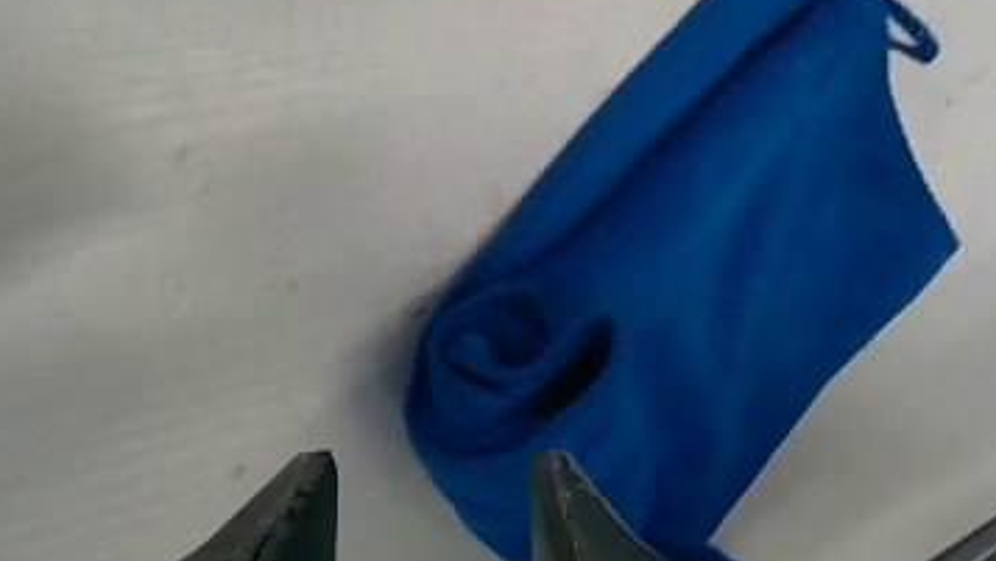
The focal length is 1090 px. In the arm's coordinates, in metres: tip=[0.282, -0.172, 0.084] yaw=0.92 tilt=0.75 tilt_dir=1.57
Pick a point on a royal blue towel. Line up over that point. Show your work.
Royal blue towel: at (735, 224)
Where the gripper would land: (210, 282)
Offset right in the image: about 0.140 m
Offset up in the image: about -0.019 m (measured parallel to the ground, though from here the point appears above the landing spot)
Image right, in the arm's axes = (cos(yaw), sin(yaw)) = (cos(0.92), sin(0.92)) = (0.606, 0.796)
Image up, in the arm's axes = (-sin(yaw), cos(yaw)) = (-0.796, 0.606)
Move = offset right * image right + offset up * image up = 0.140 * (0.606, 0.796) + (-0.019) * (-0.796, 0.606) = (0.100, 0.100) m
Target = tip + move = (0.282, -0.172) + (0.100, 0.100) = (0.382, -0.072) m
Distance to move = sqrt(0.100^2 + 0.100^2) = 0.141 m
Lined up before moving (within 0.02 m)? 0.141 >= 0.02, so no
